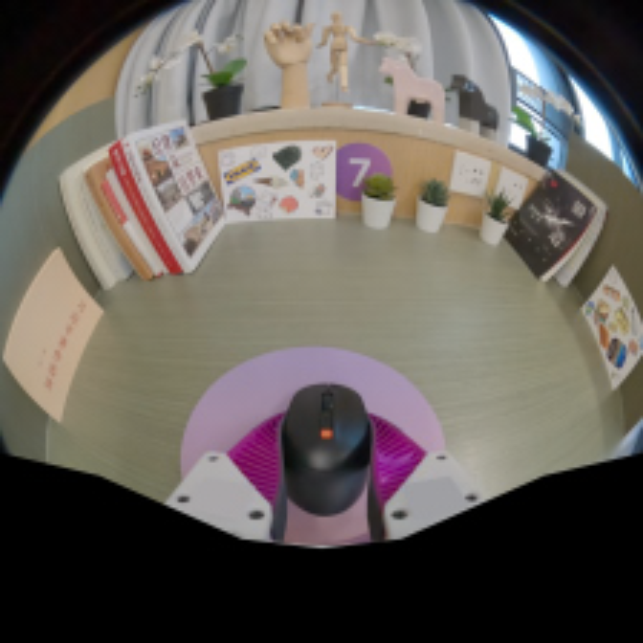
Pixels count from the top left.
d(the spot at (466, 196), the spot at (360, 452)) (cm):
52
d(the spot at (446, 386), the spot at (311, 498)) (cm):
17
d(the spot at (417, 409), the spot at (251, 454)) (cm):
16
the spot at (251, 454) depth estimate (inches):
4
